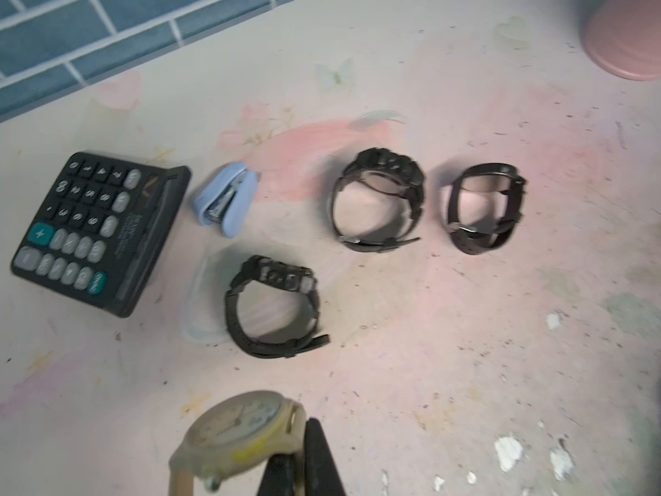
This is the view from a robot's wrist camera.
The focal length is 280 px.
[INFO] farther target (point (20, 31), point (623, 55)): Point (623, 55)
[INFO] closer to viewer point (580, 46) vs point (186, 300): Point (186, 300)
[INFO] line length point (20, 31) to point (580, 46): 53.5 centimeters
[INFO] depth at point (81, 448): 17.4 centimeters
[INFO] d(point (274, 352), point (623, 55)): 39.1 centimeters
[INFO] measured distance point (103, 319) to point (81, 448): 8.7 centimeters
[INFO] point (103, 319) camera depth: 20.3 centimeters
